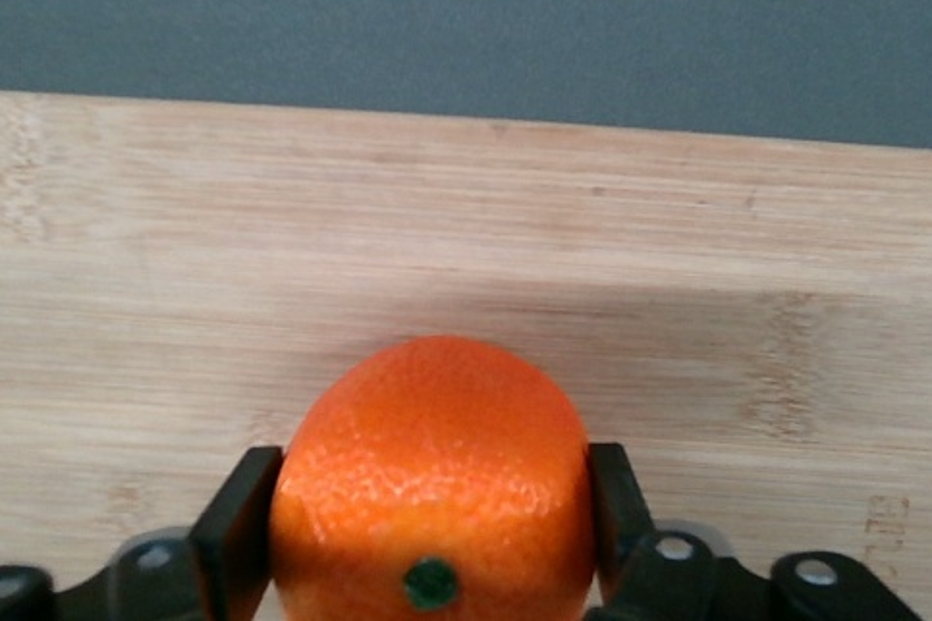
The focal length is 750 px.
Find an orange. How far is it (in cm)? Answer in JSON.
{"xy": [433, 533], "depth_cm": 12.4}
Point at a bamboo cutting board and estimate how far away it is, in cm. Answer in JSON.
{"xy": [116, 292], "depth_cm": 18.0}
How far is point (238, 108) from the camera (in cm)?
17.4
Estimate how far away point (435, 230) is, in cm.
17.6
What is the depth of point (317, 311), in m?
0.179
